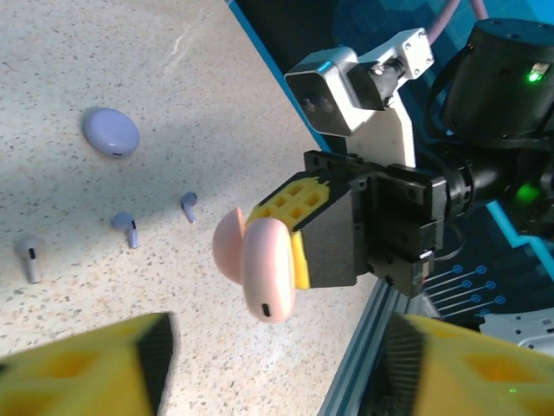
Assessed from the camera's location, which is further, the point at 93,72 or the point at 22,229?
the point at 93,72

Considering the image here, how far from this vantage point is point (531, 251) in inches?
24.88

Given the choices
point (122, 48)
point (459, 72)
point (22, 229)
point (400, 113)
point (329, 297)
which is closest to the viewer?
point (400, 113)

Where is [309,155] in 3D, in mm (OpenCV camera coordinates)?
(23, -36, 235)

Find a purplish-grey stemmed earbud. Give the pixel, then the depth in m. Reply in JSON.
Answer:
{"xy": [189, 205], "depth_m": 0.354}

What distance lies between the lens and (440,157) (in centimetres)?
21.9

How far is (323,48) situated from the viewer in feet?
2.319

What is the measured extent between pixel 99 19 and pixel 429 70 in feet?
1.804

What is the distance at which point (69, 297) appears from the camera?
0.783ft

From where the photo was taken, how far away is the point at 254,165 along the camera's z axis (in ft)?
1.619

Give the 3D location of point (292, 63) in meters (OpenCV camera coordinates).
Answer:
(0.034, -0.319, 0.747)

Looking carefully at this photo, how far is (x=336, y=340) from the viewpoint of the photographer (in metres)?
0.438

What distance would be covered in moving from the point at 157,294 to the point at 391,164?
8.59 inches

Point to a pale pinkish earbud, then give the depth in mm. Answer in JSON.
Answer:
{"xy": [28, 258], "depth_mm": 227}

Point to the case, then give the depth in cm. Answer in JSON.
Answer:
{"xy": [264, 277], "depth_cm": 13.5}

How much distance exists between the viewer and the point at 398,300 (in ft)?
2.048

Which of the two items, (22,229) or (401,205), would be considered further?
(22,229)

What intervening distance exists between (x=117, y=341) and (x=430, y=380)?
0.223ft

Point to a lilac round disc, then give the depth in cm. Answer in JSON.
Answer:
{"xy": [111, 132], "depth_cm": 30.9}

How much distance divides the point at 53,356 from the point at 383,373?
478 millimetres

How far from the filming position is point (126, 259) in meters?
0.284
